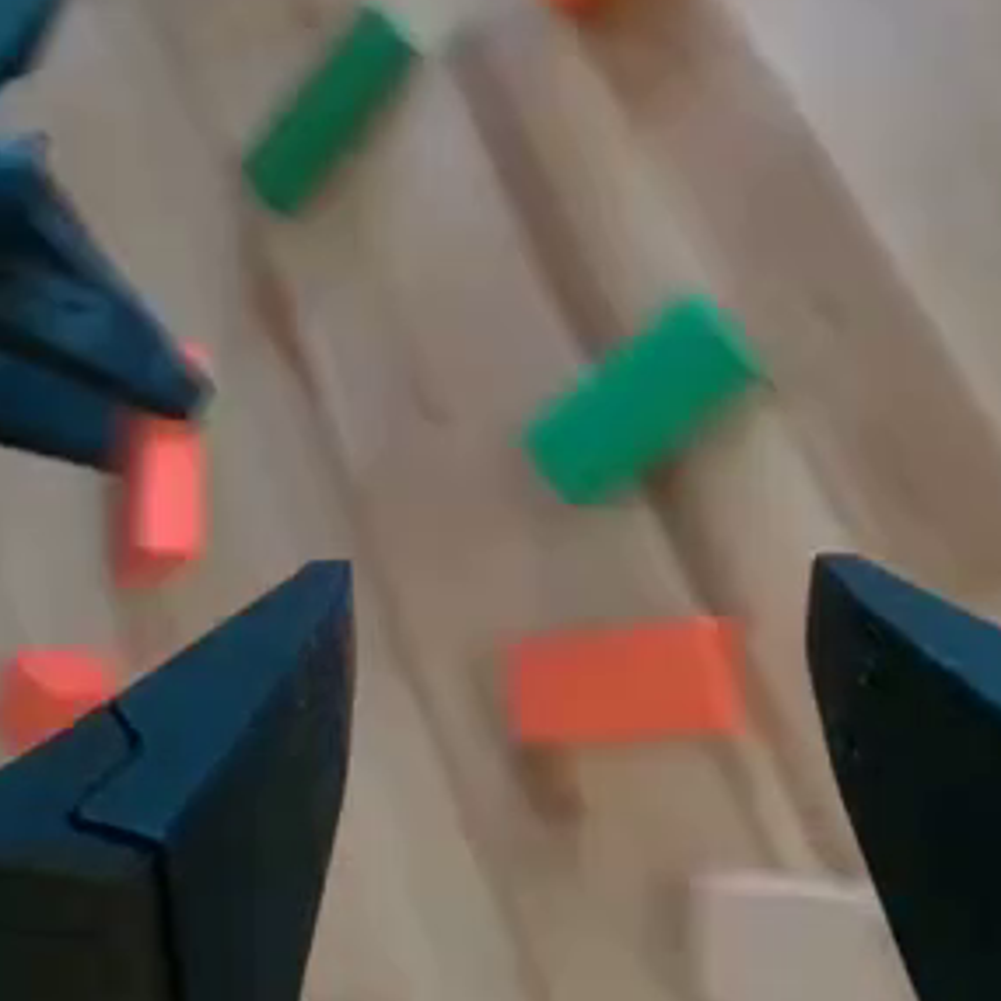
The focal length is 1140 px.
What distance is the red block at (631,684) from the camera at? approx. 30.0 centimetres
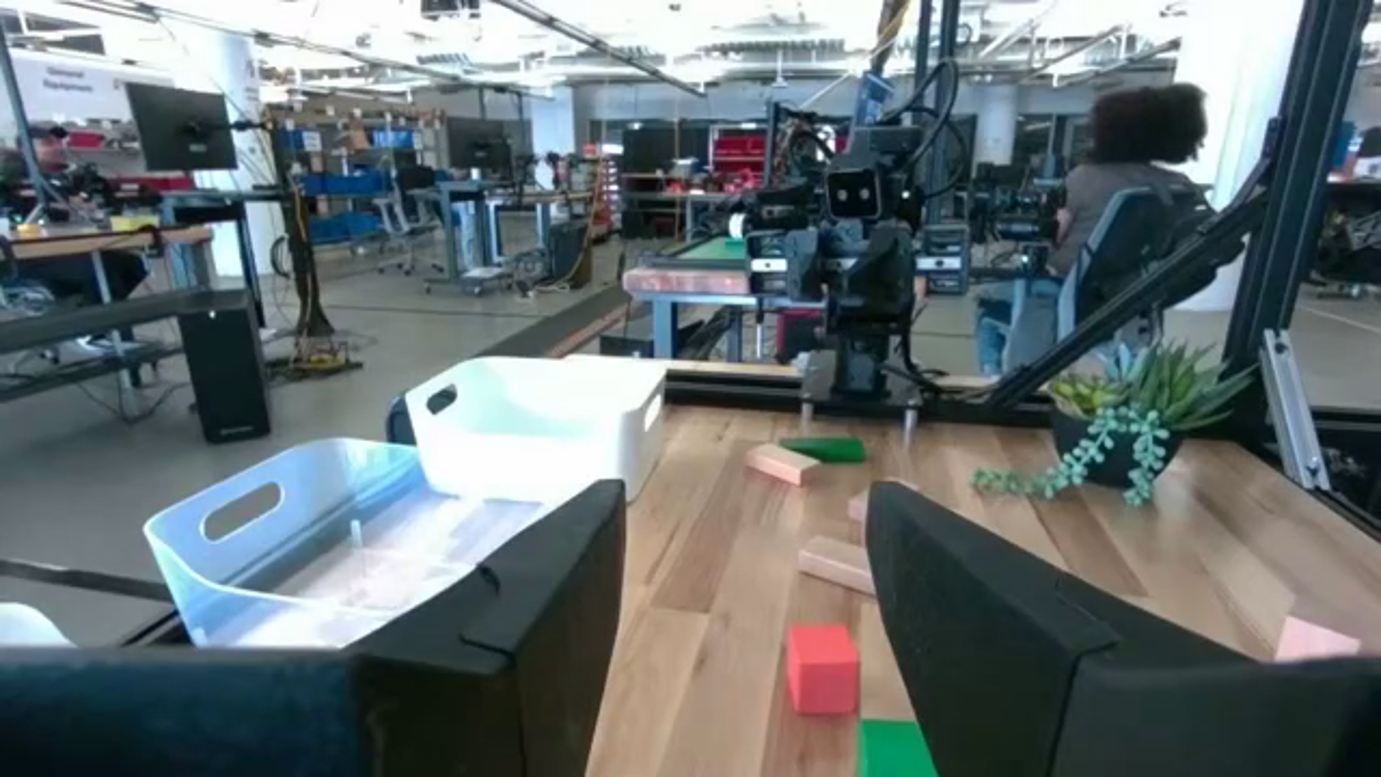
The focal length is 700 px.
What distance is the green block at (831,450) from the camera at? approx. 64.5 centimetres
